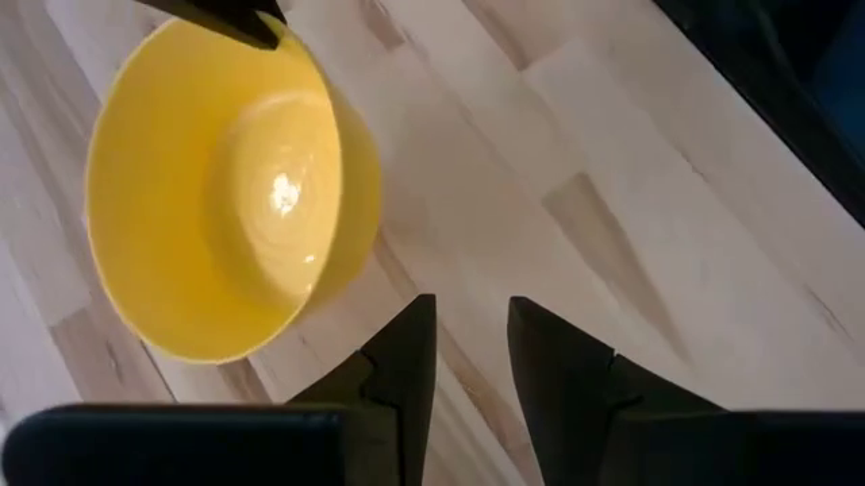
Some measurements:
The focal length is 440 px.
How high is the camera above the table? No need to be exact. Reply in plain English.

The camera is at 242mm.

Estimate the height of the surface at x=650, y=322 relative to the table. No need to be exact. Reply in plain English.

It's 0mm up.

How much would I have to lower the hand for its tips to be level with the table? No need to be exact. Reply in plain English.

I'd estimate 130mm.

